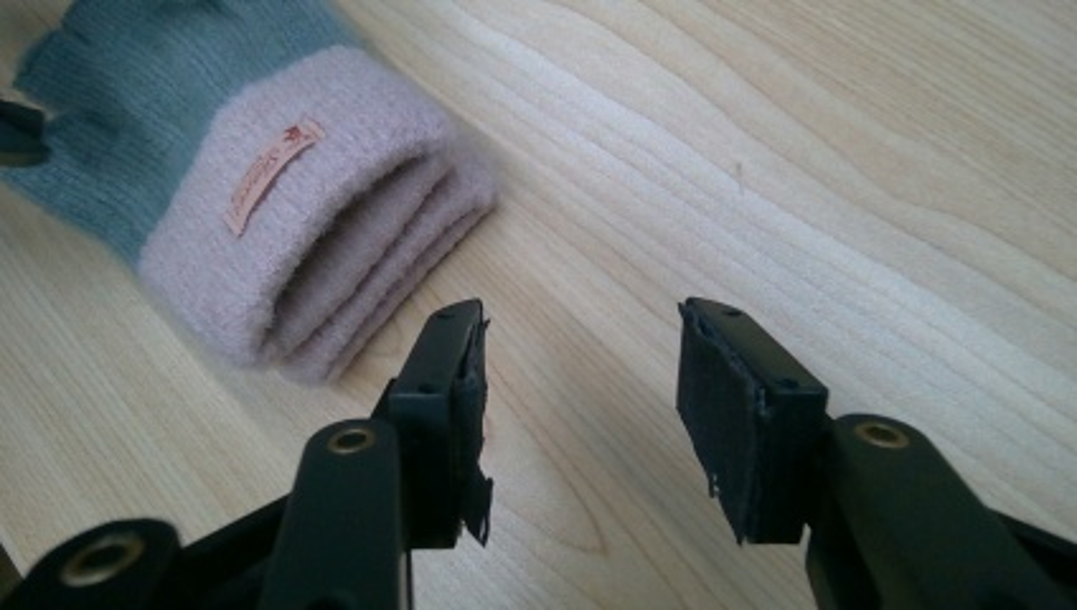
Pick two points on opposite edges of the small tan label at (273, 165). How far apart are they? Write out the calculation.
Real span ≈ 3.1 cm
Edges: (226, 222), (311, 121)
Span in pixels = √((311 - 226)² + (222 - 121)²) = 132 px
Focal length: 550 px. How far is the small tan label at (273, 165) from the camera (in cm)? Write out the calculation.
Distance = focal length · real span / span in pixels = 550 · 3.1 / 132 = 12.9 cm
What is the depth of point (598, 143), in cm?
16.6
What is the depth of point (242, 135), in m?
0.135
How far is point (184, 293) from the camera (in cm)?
13.4
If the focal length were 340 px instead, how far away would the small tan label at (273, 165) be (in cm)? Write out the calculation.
Distance = focal length · real span / span in pixels = 340 · 3.1 / 132 = 8.0 cm
